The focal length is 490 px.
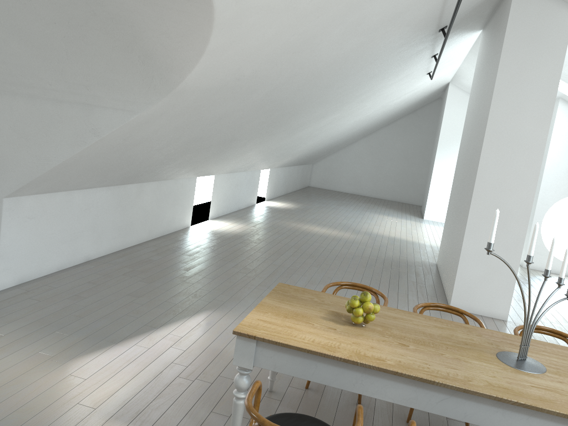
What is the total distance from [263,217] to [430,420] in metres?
7.62

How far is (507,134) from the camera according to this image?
236 inches

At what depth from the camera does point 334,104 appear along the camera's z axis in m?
8.37

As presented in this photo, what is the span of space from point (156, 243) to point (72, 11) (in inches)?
173

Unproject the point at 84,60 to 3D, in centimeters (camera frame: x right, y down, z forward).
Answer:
(-158, -109, 389)

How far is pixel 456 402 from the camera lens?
8.00 ft

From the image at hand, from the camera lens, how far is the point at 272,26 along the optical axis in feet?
12.1

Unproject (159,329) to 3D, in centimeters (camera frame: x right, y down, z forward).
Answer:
(-111, 117, 438)

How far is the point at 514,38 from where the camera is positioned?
5894 millimetres

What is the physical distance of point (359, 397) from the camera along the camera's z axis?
11.9 feet

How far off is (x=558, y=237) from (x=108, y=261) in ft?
39.3

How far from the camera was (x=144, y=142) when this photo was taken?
16.5 feet

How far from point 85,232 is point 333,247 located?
4.57m

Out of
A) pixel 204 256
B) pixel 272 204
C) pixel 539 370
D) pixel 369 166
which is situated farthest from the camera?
pixel 369 166

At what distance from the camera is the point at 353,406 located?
359 cm

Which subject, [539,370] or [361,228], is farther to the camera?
[361,228]

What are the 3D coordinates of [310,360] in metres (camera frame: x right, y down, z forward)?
(0.14, 0.86, 2.60)

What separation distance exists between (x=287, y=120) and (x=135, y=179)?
2563mm

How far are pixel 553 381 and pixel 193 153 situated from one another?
5.13 m

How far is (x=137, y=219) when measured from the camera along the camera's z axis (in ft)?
23.0

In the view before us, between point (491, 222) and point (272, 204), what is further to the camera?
point (272, 204)

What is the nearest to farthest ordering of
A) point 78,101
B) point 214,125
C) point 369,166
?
point 78,101 < point 214,125 < point 369,166

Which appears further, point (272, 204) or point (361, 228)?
point (272, 204)
